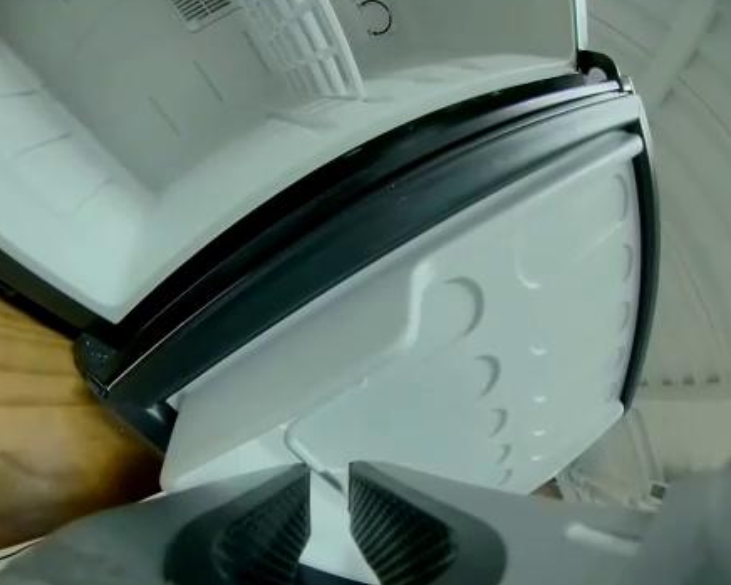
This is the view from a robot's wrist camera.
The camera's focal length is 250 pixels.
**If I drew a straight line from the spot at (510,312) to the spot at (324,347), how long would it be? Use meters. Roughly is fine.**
~0.13 m.

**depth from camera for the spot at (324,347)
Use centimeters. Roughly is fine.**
~9 cm.

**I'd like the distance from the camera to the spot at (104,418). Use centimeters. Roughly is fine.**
~10 cm.

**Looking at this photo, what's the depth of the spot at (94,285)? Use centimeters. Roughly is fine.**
~11 cm.

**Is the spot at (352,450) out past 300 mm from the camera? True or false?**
False.

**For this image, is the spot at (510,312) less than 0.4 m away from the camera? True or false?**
True.

